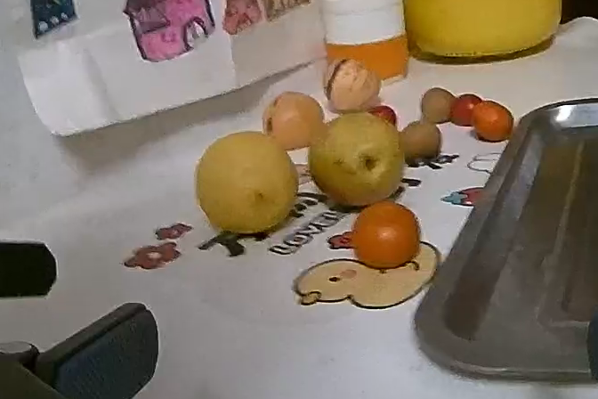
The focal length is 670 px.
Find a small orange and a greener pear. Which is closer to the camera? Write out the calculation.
Small orange: at (385, 235), depth ≈ 30.2 cm
Greener pear: at (361, 157), depth ≈ 34.9 cm
Compare the depths: 30.2 < 34.9
Closer: small orange
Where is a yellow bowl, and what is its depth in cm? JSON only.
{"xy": [486, 8], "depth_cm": 63.3}
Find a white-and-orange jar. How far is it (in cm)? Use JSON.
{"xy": [366, 26], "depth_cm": 61.8}
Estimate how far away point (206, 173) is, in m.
0.35
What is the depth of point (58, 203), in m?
0.44
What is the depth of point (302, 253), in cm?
33.2
